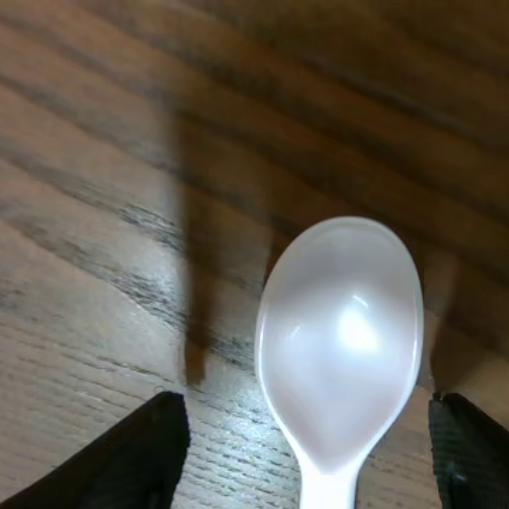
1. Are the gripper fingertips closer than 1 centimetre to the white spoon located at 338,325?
No.
